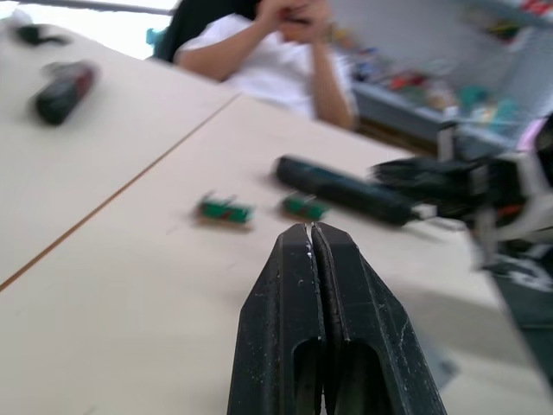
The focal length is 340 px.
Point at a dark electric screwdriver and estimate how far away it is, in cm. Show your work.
Position in the image: (398, 207)
Edges: (278, 164), (423, 218)
Span in the image = √((423 - 278)² + (218 - 164)²) = 155 px
Real span ≈ 18.7 cm
Depth = focal length · real span / span in the image = 340 · 18.7 / 155 = 41.0 cm
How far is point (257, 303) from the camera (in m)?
0.068
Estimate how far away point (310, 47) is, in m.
0.927
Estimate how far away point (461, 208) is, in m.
0.277
